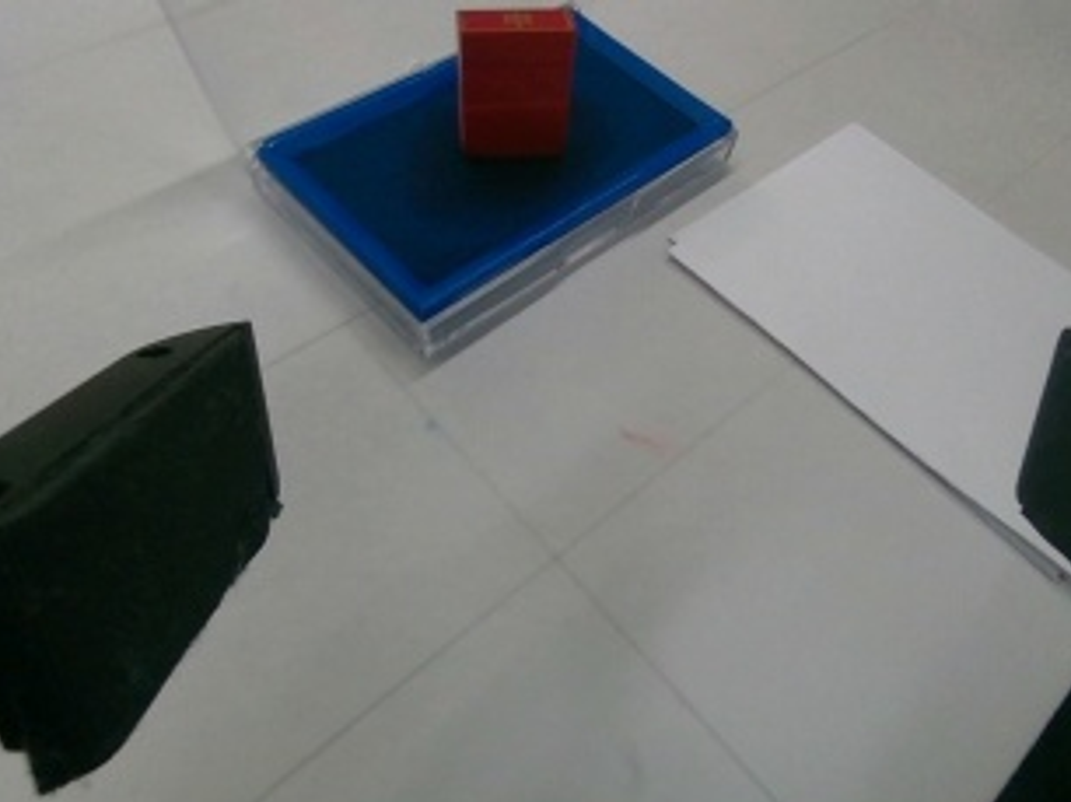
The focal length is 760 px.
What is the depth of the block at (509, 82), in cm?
21.7
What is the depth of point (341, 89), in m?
0.270
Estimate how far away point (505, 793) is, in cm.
15.9
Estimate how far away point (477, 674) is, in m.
0.171
